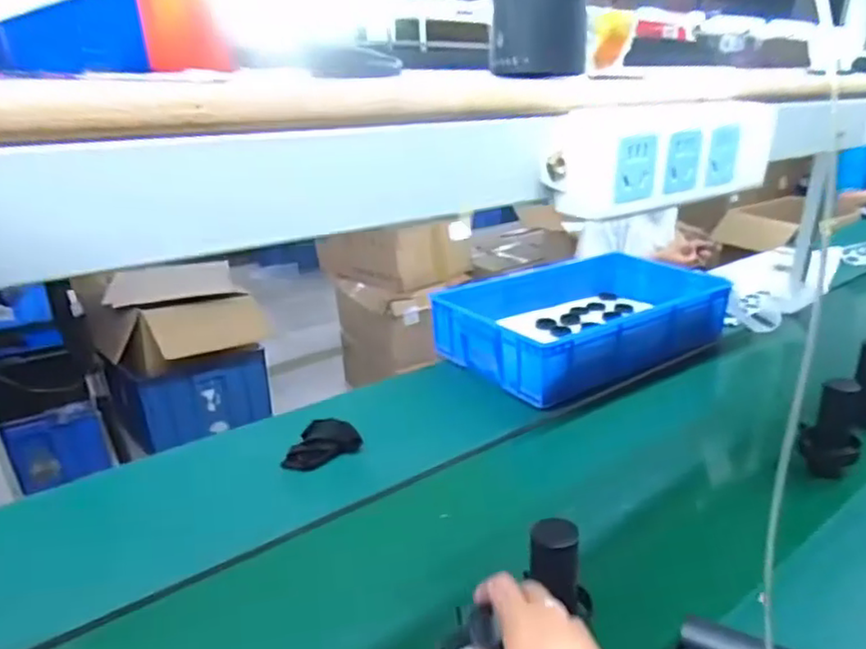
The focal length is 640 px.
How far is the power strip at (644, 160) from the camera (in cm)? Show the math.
Endpoints: (543, 166), (769, 154)
Actual span ≈ 13.1 cm
Span in pixels = √((769 - 543)² + (166 - 154)²) = 226 px
Distance from the camera = focal length · actual span / span in pixels = 640 · 13.1 / 226 = 37.1 cm
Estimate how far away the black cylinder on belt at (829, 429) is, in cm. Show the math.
Endpoints: (829, 380), (828, 479)
Actual span ≈ 16.6 cm
Span in pixels = √((829 - 828)² + (479 - 380)²) = 99 px
Distance from the camera = focal length · actual span / span in pixels = 640 · 16.6 / 99 = 107.3 cm
